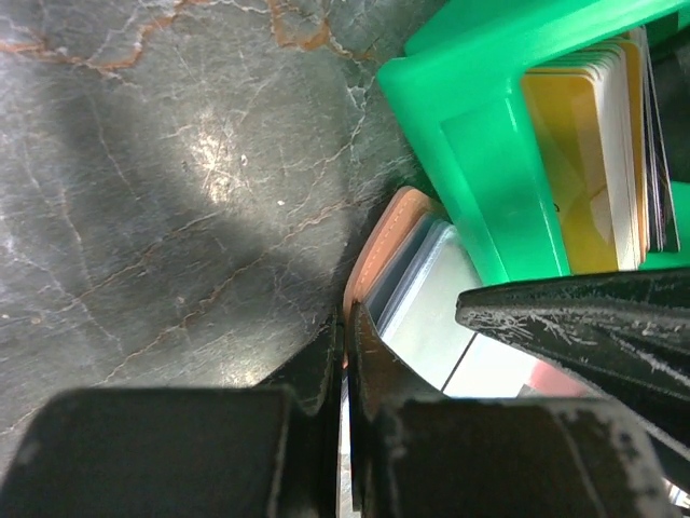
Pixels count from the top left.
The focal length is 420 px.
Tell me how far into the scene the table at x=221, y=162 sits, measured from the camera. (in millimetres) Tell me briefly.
The table at x=221, y=162 sits about 111mm away.
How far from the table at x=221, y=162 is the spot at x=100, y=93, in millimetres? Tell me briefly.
Somewhere around 30mm.
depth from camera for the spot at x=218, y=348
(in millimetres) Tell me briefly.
The spot at x=218, y=348 sits about 131mm away.
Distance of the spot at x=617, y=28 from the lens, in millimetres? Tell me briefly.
The camera is 86mm from the spot at x=617, y=28.
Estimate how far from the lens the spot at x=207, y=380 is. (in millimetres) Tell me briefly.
That's 134mm.
